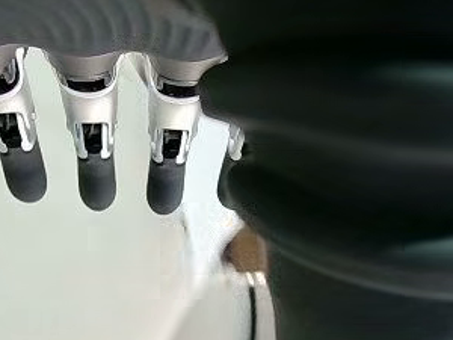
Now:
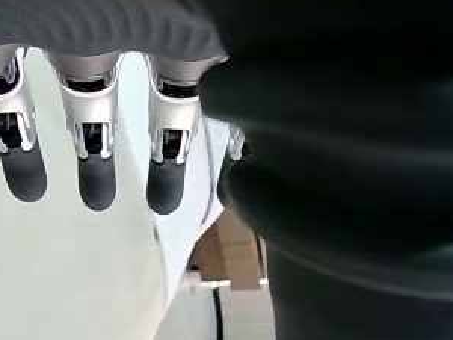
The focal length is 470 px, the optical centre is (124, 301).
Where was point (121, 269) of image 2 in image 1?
[139, 266]
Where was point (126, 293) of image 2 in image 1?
[143, 290]
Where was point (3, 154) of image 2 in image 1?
on the gripper
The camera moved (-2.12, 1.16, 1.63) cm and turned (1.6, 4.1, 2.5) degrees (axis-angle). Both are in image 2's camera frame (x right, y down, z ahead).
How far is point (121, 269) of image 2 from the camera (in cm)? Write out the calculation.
Same point in image 1: (139, 266)
Lens distortion: small
Corrected for the turn = (139, 266) rotated by (-1.6, -4.1, -2.5) degrees = (104, 279)
Parallax in x = 104 - 121 = -17 px
Pixels from centre = 104 - 124 = -20 px
Depth = (focal length × move right - pixels from centre × move ahead) / parallax = (470 × (-2.12) - (-20) × 1.63) / (-17) = (-996.4 - (-32.6)) / (-17) = -963.8 / (-17) = 56.7 cm
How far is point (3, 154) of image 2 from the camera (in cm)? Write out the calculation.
Same point in image 1: it moves with the camera, so can't triangulate
Depth ≈ 15.7 cm
